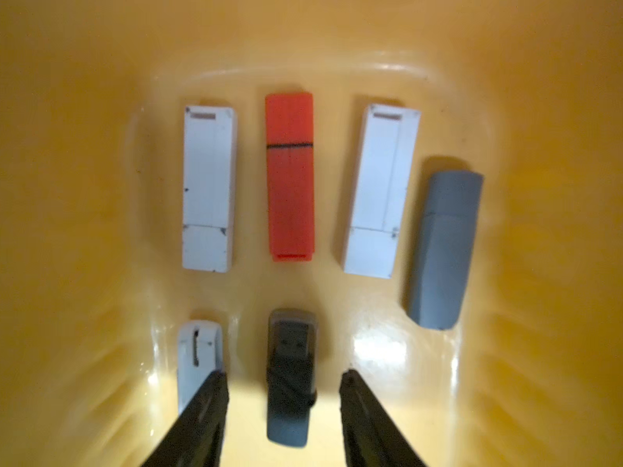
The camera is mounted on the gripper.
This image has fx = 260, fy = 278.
**Question:** In the actual world, point (x=36, y=272) is how far from the rounded grey stick at (x=444, y=251)?
**Answer:** 5.1 inches

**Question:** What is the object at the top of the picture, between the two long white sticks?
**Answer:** It is a red stick that looks like a USB flash drive, with a thin dark line across it.

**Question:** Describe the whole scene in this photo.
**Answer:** Several small stick-shaped objects that look like USB flash drives lie spread out on the bottom of a yellow container. They come in white, red, grey and black. Two dark gripper fingers reach in from the bottom edge.

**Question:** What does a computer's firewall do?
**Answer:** A firewall monitors network traffic and blocks connections that its rules do not allow.

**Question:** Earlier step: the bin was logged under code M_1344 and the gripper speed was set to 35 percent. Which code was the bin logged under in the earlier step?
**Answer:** The bin was logged under code M_1344.

**Question:** Tell me the distance between the shallow yellow plastic storage box at (x=46, y=201) and the small white stick at (x=196, y=351).
**Answer:** 2.7 inches

